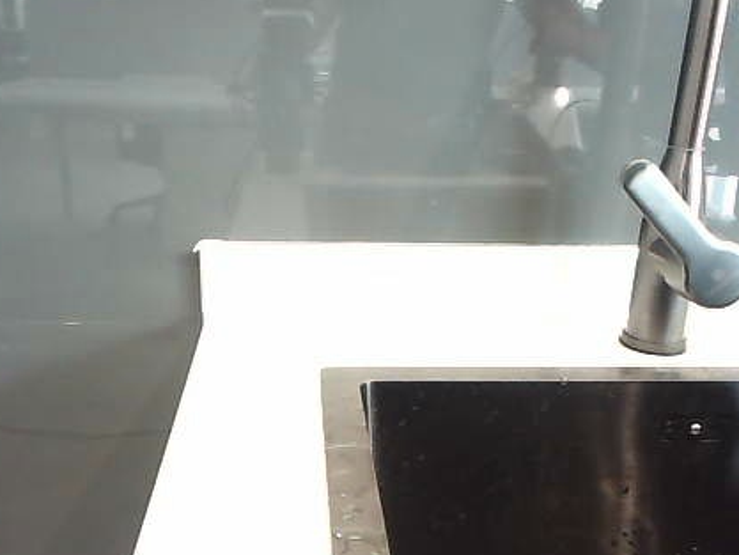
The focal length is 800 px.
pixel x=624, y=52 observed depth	61 cm
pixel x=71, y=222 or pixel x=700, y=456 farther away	pixel x=71, y=222
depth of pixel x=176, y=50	59 cm
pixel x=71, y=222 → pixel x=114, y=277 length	5 cm
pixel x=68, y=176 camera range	60 cm
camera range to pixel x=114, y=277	62 cm
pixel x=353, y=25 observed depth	59 cm
